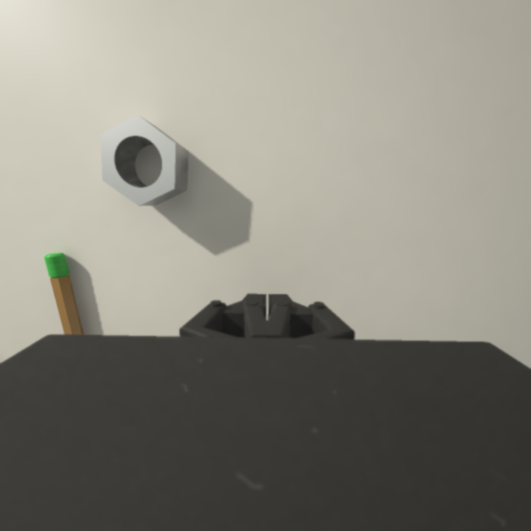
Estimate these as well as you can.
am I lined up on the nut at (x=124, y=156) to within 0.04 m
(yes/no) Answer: No.
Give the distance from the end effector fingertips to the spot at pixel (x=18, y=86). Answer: 0.157 m.
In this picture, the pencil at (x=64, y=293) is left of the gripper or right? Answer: Left.
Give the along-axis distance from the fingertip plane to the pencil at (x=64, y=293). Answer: 0.009 m.
